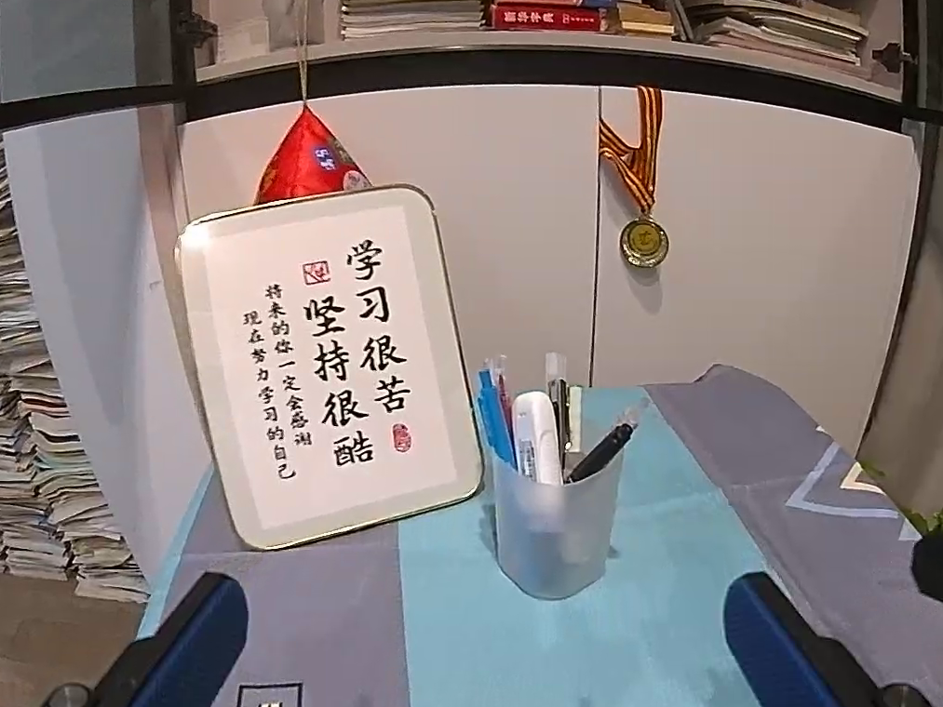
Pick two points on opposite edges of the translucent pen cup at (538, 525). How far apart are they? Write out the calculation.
Real size ≈ 7.1 cm
Edges: (495, 526), (612, 525)
Size in the image = √((612 - 495)² + (526 - 525)²) = 117 px
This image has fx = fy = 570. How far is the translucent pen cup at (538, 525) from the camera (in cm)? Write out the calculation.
Depth = focal length × real size / size in the image = 570 × 7.1 / 117 = 34.6 cm
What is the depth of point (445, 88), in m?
0.584
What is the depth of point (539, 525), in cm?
31.9
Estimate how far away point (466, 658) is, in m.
0.312
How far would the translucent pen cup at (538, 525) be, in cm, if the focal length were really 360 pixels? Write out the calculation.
Depth = focal length × real size / size in the image = 360 × 7.1 / 117 = 21.8 cm
